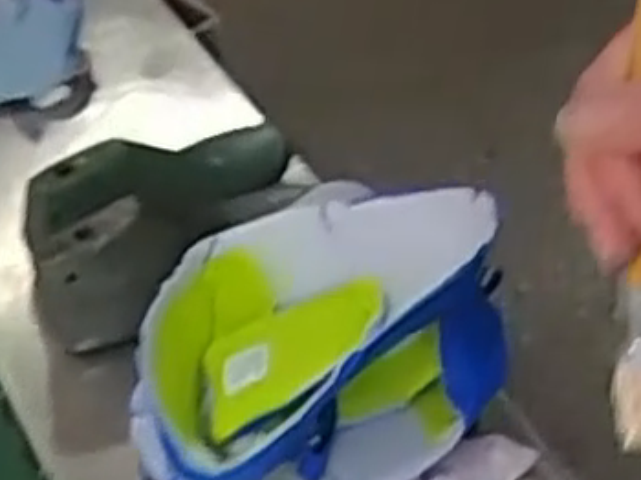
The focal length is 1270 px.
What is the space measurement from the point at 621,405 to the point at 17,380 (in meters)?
0.416

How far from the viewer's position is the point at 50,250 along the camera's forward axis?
718 mm

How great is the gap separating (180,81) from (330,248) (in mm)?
309

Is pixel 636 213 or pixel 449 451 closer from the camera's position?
pixel 636 213

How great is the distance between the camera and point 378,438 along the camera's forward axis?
0.657 metres

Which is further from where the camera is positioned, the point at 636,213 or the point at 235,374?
the point at 235,374

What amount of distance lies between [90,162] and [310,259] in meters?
0.156

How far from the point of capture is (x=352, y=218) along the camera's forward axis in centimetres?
67.5

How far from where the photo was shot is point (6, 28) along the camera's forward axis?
938mm

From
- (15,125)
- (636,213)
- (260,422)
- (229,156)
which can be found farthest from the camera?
(15,125)

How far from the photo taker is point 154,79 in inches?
36.88

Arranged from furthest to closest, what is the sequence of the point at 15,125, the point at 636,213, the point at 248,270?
the point at 15,125, the point at 248,270, the point at 636,213

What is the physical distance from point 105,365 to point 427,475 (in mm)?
221

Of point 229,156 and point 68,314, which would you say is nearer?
point 68,314

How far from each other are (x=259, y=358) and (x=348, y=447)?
0.215ft

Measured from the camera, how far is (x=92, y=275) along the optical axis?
71.8 cm

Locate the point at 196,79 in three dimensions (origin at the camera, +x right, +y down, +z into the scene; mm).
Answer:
(-92, -119, 943)

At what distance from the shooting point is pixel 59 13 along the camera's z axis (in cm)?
92.5

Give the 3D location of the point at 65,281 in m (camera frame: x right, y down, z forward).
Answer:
(-0.144, 0.023, 0.714)

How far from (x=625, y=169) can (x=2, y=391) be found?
463 mm

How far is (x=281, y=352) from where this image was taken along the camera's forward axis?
2.127ft

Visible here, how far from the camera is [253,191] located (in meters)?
0.790

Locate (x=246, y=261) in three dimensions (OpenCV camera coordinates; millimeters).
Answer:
(-41, 12, 693)
